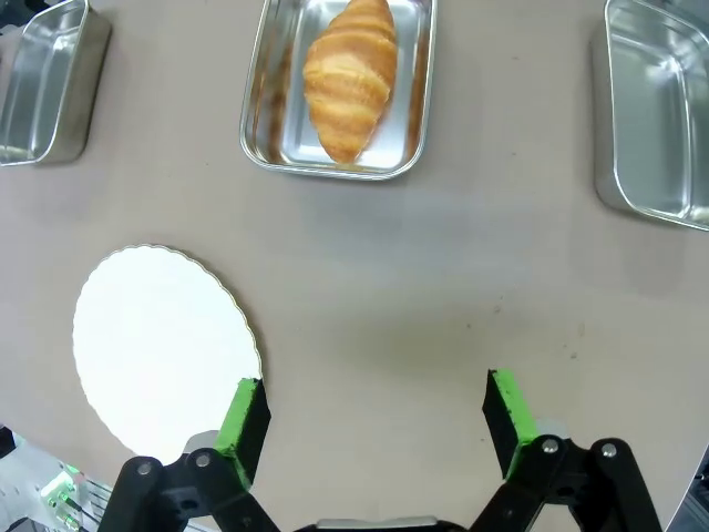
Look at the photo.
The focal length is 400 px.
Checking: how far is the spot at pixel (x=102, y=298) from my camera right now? 12.9 in.
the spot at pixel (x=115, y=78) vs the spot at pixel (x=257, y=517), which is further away The spot at pixel (x=115, y=78).
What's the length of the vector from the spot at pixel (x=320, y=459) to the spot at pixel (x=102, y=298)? 9.9 in.
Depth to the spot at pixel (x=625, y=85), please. 10.5 in.
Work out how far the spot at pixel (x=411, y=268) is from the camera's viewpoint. 11.9 in.
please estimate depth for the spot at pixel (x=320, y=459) 12.9 in.
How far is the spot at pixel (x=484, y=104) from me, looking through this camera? 11.2 in.
